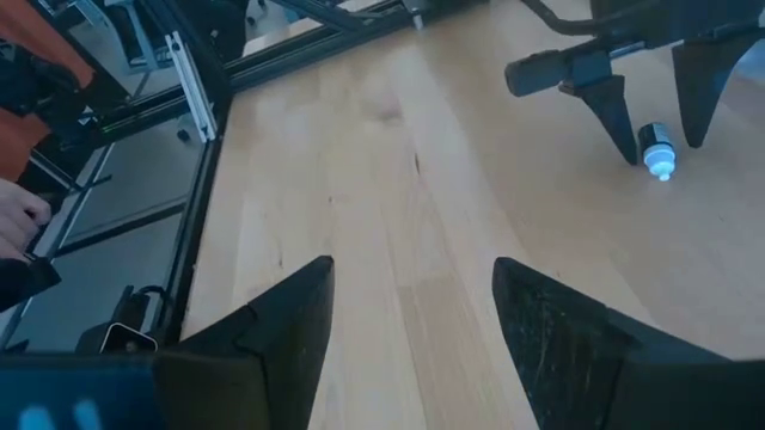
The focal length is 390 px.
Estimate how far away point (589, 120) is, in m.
0.33
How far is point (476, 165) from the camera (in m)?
0.34
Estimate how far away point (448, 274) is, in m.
0.28
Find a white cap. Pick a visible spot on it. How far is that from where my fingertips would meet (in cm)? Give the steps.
Where the fingertips would meet: pixel (418, 279), depth ≈ 10.9 cm
White cap: pixel (660, 153), depth ≈ 26.6 cm
Forward = object depth − fingertip depth = 26.6 − 10.9 = 15.7 cm
Right of the fingertips ≈ 18.5 cm
Down from the fingertips ≈ -6.1 cm
Straight-line distance = √(forward² + right² + down²) = √(15.7² + 18.5² + (-6.1)²) = 25.0 cm
